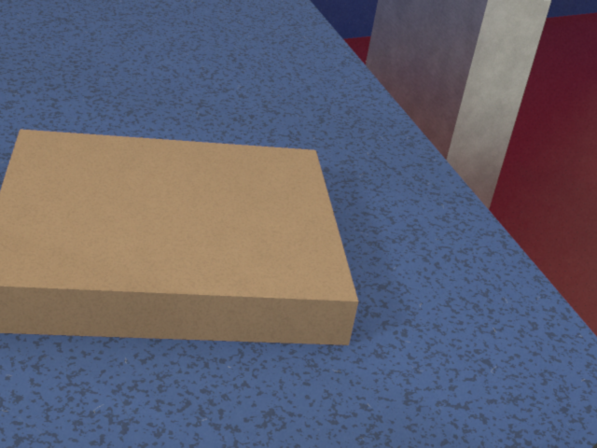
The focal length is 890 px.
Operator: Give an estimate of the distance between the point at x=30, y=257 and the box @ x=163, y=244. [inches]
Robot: 3.4 inches
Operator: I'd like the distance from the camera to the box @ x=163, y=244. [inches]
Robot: 23.6 inches
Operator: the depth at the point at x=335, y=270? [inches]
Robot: 23.8 inches
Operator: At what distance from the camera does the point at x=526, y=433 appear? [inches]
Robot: 21.7 inches
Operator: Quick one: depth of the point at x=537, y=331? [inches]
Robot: 25.3 inches
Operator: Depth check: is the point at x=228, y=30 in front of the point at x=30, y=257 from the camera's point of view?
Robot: nope
